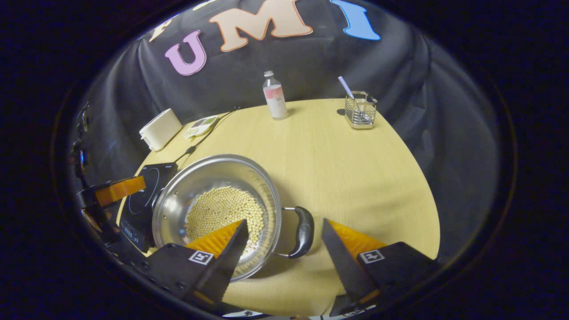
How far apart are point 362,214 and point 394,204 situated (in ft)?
0.25

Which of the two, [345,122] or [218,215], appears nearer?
[218,215]

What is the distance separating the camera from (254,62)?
0.44 m

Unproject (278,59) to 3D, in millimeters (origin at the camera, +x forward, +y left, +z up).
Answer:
(430, 28, 479)

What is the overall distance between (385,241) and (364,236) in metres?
0.15

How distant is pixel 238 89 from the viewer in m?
0.56

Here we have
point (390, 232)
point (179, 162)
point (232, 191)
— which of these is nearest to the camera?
point (390, 232)

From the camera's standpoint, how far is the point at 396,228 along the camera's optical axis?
177 mm

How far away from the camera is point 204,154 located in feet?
1.37

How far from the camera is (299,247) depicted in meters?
0.15

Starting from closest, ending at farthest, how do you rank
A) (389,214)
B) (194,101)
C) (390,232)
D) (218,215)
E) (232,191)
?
(390,232)
(389,214)
(218,215)
(232,191)
(194,101)

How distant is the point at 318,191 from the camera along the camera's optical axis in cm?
26.9

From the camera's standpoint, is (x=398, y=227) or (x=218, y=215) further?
(x=218, y=215)

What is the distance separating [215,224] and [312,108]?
1.764ft

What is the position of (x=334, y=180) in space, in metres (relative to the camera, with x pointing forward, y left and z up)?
(0.281, -0.100, -0.038)

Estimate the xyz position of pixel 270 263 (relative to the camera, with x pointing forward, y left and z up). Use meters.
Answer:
(0.182, 0.025, -0.187)

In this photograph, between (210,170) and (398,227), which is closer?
(398,227)

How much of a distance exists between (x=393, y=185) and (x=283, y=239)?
254mm

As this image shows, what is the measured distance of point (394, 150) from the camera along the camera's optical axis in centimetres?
30.2

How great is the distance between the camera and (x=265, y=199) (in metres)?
0.23

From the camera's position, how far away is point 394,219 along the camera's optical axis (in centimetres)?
19.1

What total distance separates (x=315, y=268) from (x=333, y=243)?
0.12m

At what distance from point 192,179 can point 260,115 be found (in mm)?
388
